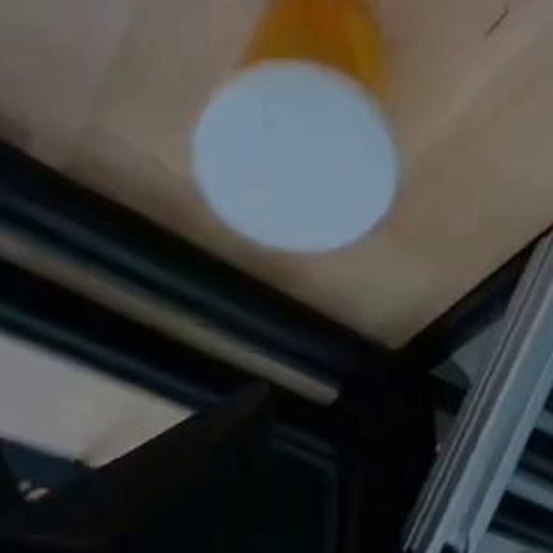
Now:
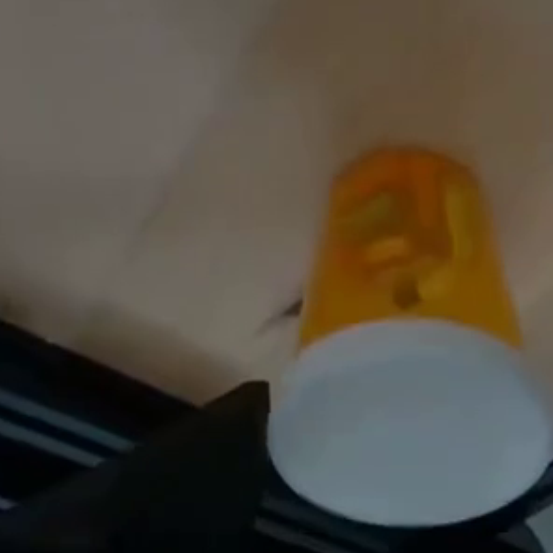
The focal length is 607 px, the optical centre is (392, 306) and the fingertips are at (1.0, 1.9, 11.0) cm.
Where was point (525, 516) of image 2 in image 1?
[451, 351]
